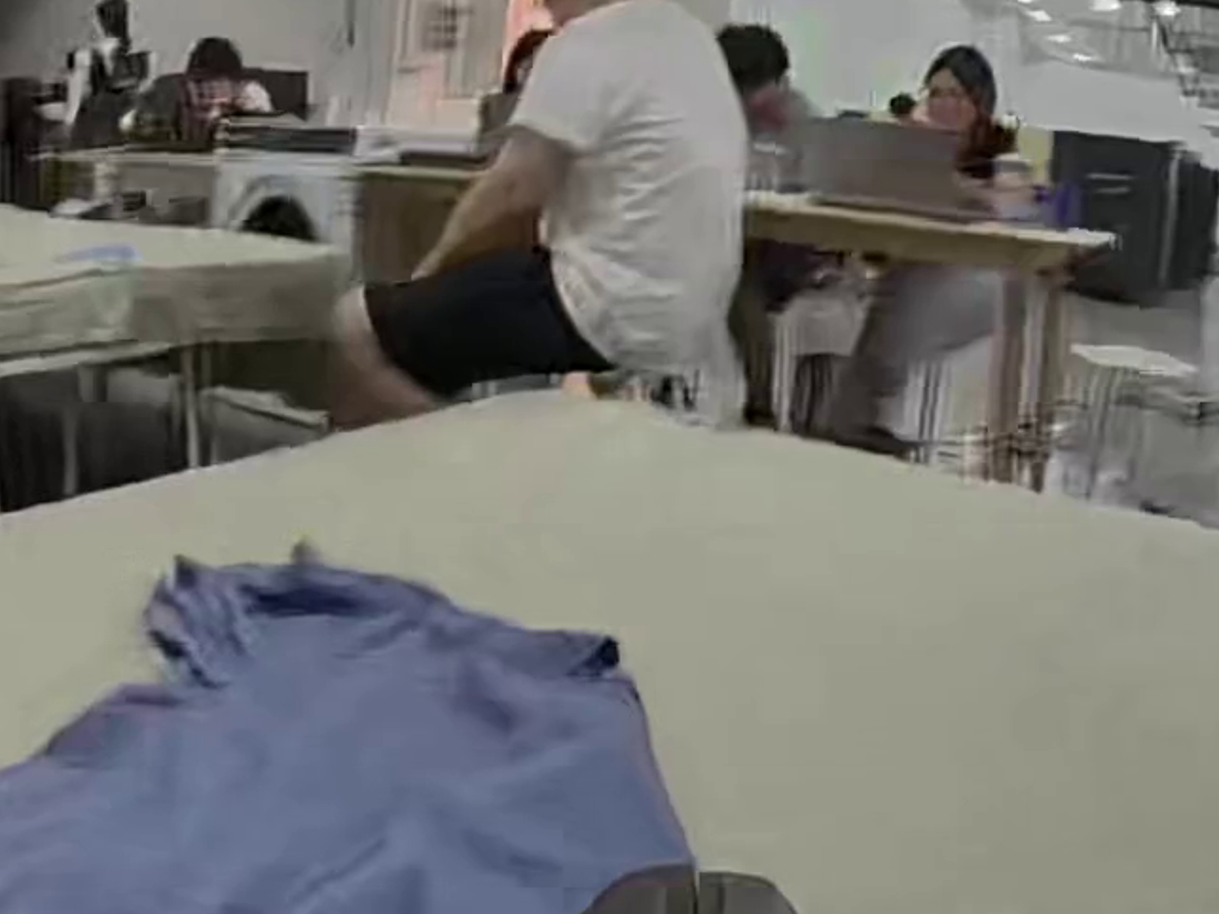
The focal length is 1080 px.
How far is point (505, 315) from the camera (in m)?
1.77
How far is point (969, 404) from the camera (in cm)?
309.4
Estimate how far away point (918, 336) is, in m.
2.61
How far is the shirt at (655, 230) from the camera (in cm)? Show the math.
True size ≈ 63.7 cm
Endpoints: (600, 6), (689, 363)
Size in pixels = √((689 - 600)² + (363 - 6)²) = 368 px
Depth = focal length · true size / size in pixels = 1080 · 63.7 / 368 = 186.9 cm
